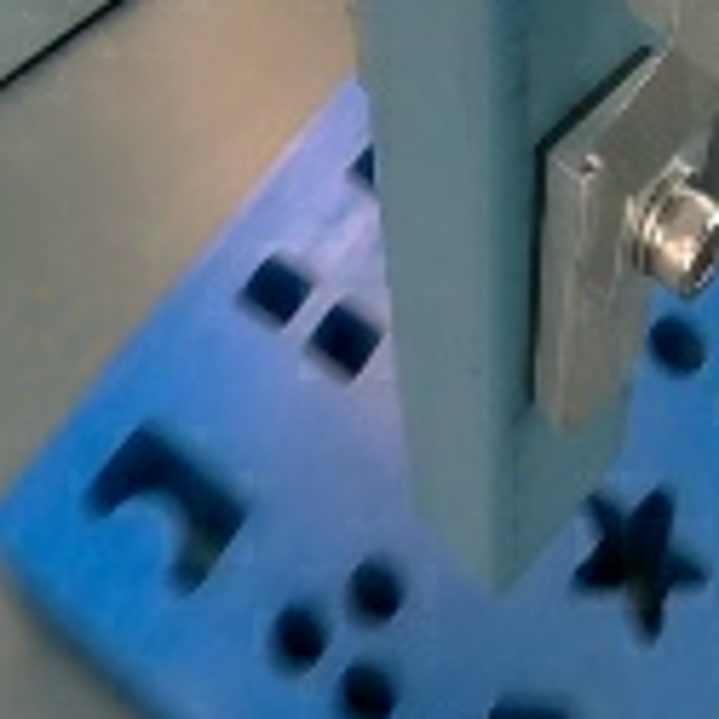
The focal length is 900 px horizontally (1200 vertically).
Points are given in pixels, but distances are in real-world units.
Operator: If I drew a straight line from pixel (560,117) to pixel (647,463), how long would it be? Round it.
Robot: 21cm
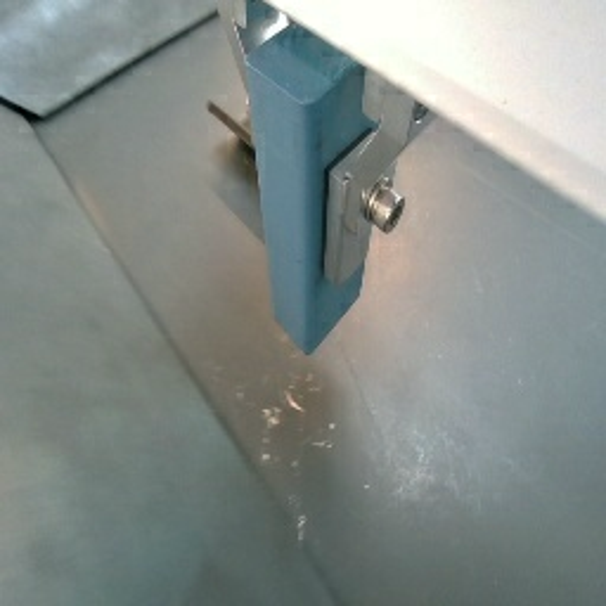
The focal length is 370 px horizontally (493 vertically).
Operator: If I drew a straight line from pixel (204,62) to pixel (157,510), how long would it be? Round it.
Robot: 38cm
